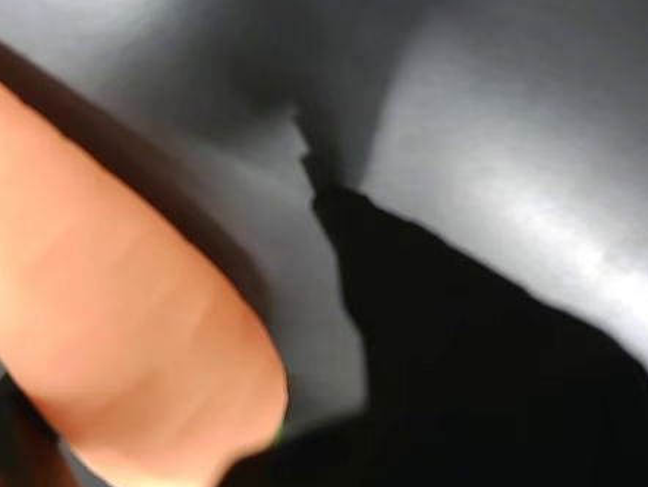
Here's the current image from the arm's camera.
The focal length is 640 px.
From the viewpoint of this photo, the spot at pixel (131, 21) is 4.2 inches away.
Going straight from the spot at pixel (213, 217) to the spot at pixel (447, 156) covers 2.0 inches.
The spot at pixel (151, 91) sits 4.5 inches from the camera.
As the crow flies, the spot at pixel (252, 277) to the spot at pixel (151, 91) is 2.0 inches.
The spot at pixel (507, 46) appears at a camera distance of 4.5 inches.
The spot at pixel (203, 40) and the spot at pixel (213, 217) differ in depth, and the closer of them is the spot at pixel (203, 40).
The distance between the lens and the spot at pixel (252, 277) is 5.6 inches.
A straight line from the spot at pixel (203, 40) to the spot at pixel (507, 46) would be 2.3 inches long.
